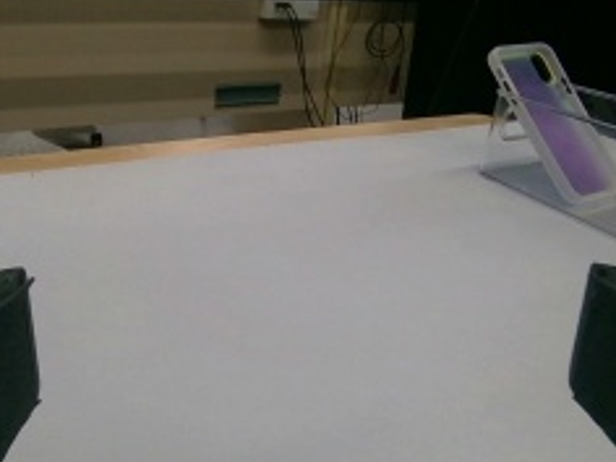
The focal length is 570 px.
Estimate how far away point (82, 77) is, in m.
1.41
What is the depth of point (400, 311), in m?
0.30
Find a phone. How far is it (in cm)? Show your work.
Location: (536, 90)
Opposite edges: (513, 46), (598, 199)
Apparent size = √((598 - 513)² + (199 - 46)²) = 175 px
True size ≈ 14.9 cm
Distance = focal length × true size / apparent size = 570 × 14.9 / 175 = 48.5 cm
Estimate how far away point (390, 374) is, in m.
0.26
